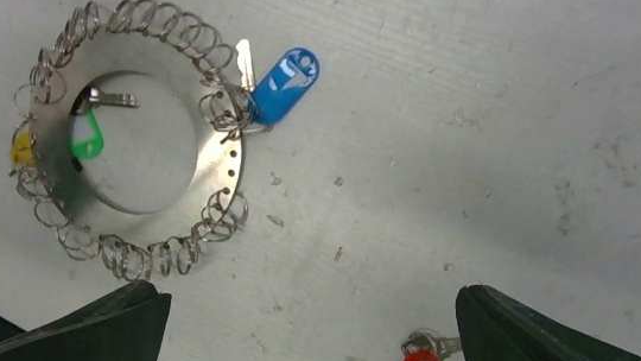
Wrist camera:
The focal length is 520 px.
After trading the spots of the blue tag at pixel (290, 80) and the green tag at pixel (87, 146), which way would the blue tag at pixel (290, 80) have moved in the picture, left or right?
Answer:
left
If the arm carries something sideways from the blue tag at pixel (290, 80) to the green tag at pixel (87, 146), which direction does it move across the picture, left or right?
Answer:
left
